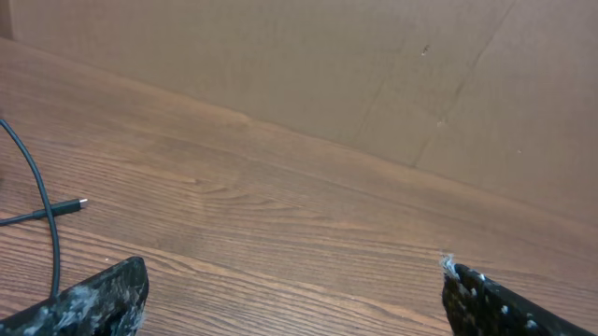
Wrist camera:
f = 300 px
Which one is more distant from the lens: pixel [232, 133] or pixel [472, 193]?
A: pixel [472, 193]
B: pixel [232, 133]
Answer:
A
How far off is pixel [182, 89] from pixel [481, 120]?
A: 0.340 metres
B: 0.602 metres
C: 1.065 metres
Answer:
B
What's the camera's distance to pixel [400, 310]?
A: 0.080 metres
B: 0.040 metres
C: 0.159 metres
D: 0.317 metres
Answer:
D
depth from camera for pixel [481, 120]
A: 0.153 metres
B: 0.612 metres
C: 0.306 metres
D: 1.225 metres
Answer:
B
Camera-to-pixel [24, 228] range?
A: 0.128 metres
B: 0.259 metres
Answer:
B
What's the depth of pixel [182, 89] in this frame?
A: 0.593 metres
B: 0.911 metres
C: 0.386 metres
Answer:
A
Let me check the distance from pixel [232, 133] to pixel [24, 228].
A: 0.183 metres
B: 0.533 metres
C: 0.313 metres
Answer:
C
